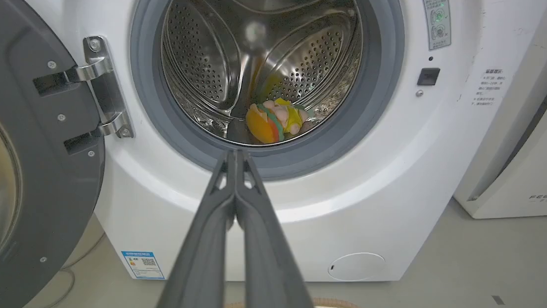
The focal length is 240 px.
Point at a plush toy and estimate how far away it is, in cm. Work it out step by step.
Pixel: (275, 118)
Edges: (248, 126), (307, 113)
Apparent size = sqrt((307 - 248)^2 + (126 - 113)^2) = 60 px
Physical size: about 16.5 cm
Distance from the camera = focal length * physical size / apparent size = 240 * 16.5 / 60 = 66.0 cm
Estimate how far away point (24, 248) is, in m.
0.29
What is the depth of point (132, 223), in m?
0.45
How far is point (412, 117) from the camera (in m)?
0.33
